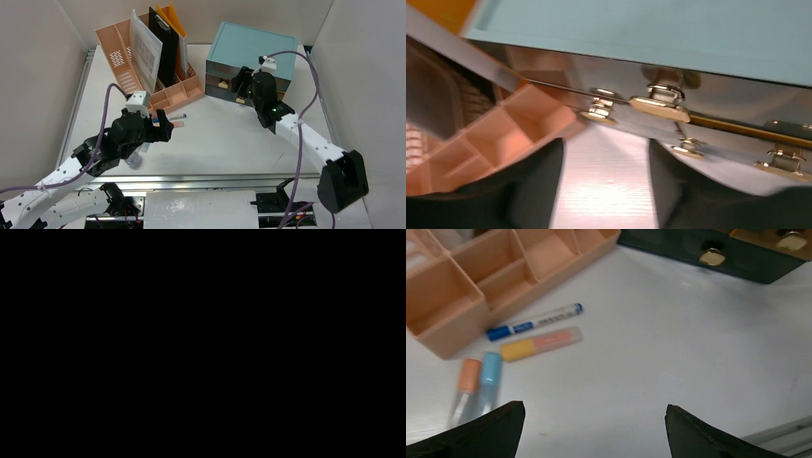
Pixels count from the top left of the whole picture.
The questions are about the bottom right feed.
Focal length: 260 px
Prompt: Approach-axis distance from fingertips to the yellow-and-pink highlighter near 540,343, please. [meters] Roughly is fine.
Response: 0.19

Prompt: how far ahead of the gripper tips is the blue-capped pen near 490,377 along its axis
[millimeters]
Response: 137

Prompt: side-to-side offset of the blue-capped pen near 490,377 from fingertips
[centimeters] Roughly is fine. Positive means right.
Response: -14

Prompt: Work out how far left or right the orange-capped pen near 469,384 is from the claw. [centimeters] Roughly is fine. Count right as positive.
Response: -17

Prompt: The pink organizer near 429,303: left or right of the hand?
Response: left

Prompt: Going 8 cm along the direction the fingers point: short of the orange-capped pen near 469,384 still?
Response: yes

